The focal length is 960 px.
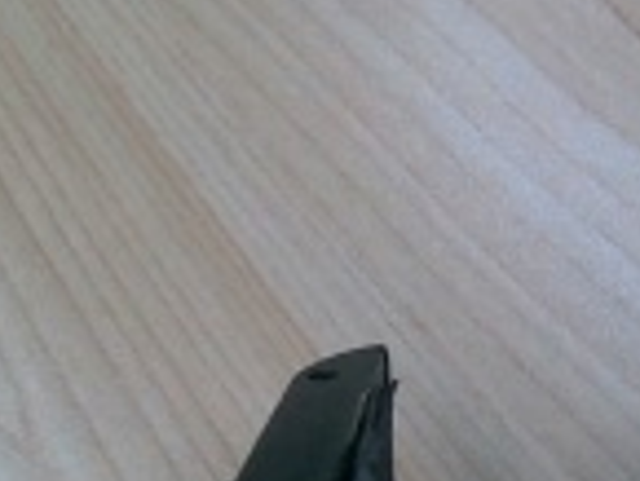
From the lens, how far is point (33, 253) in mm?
147

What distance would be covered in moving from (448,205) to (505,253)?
0.012 m

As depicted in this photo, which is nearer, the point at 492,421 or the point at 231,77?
the point at 492,421

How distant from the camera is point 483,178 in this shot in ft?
0.458

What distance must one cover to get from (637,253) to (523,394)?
27mm

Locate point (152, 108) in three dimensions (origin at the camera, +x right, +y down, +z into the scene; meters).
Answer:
(-0.025, -0.020, 0.157)

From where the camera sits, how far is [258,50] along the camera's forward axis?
160mm

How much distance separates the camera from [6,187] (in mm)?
155

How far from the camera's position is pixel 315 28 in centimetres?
16.0

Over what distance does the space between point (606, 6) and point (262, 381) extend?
8.1 centimetres

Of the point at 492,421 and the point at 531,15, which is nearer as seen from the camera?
the point at 492,421

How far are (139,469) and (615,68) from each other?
0.090 metres

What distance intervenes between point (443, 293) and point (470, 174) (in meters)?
0.020

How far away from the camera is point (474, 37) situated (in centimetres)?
15.3

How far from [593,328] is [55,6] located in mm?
104

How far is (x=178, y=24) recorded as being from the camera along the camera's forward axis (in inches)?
6.53

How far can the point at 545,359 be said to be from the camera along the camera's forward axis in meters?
0.123

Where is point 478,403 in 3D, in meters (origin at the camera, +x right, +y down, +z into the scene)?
(0.021, 0.021, 0.122)

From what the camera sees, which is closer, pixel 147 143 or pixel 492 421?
pixel 492 421

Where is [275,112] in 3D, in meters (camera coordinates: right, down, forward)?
(-0.006, -0.019, 0.153)

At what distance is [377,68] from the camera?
154mm
